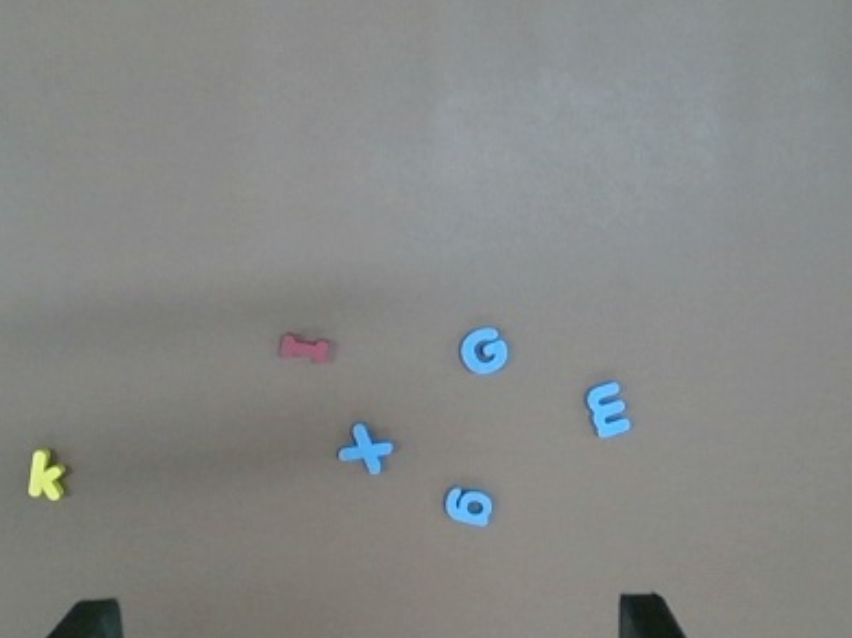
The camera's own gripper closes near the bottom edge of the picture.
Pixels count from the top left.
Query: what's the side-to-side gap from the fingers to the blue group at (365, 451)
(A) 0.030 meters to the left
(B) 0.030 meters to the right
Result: A
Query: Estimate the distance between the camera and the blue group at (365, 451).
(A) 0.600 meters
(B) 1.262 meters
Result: A
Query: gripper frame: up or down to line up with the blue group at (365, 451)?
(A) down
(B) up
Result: A
